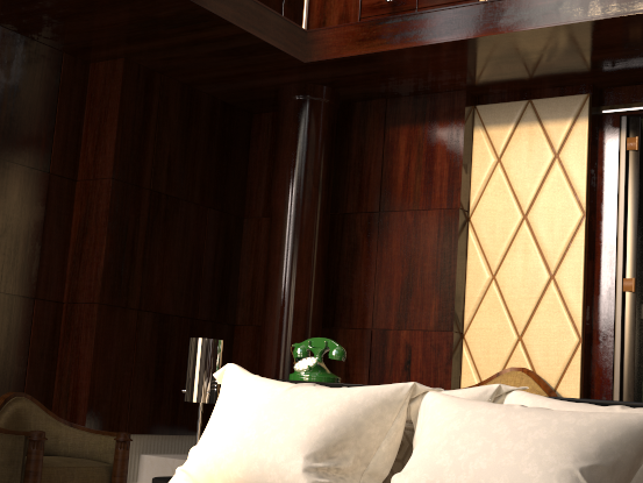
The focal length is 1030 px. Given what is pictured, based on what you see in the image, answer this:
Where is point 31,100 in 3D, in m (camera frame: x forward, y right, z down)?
(4.88, -1.38, -0.67)

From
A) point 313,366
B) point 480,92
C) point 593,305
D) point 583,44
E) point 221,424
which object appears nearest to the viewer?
point 221,424

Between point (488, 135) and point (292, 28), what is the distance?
1.13 metres

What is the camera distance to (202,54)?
16.2ft

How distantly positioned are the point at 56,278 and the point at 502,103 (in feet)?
7.78

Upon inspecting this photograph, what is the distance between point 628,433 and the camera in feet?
5.79

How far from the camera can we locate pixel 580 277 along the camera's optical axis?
481 centimetres

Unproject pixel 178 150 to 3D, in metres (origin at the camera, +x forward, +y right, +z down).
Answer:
(5.38, -0.75, -0.47)

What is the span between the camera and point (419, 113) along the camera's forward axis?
5327 mm

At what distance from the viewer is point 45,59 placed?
4.96 meters

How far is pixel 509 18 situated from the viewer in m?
4.40

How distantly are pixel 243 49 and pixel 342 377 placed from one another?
174 centimetres

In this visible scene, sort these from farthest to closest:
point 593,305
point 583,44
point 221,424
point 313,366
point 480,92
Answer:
point 480,92, point 593,305, point 583,44, point 313,366, point 221,424

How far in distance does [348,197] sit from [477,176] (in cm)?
71

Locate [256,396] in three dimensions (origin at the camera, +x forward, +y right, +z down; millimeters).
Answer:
(2134, -135, 320)

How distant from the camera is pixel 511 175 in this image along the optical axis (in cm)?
508

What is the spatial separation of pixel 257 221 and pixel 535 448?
4132 mm

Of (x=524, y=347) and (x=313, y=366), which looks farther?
(x=524, y=347)

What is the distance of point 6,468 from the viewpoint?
3.82 meters

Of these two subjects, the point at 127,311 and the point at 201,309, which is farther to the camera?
the point at 201,309

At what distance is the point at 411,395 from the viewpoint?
208 centimetres

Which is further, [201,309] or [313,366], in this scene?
[201,309]

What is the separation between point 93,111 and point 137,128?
0.24 meters
